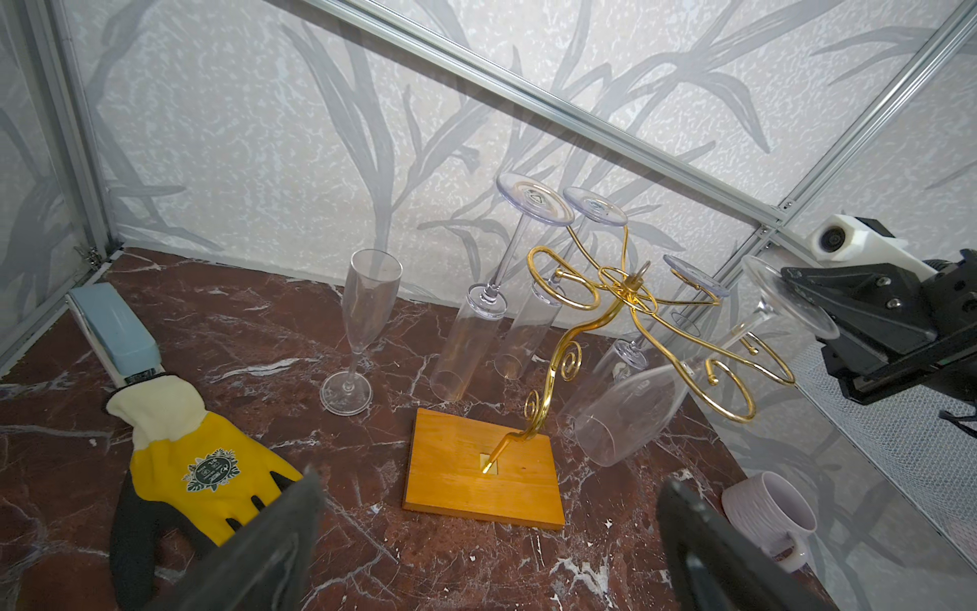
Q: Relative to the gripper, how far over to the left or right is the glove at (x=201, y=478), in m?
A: Should be 0.269 metres left.
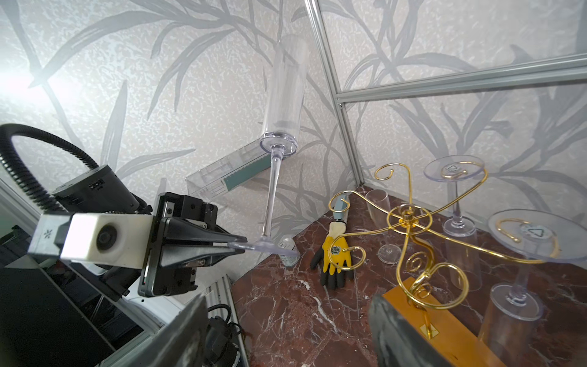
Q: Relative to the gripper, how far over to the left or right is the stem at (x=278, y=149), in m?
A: Should be 0.011 metres left.
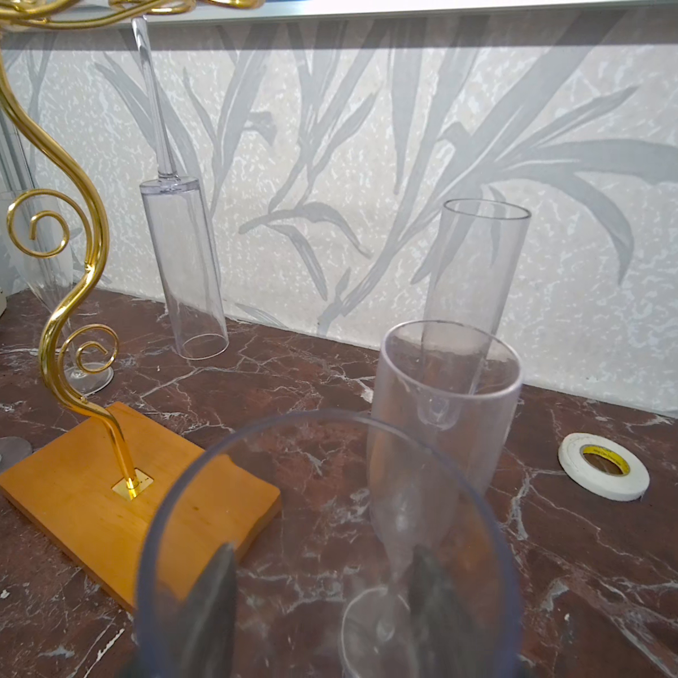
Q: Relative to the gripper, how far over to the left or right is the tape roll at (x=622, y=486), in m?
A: Should be 0.279 metres right.
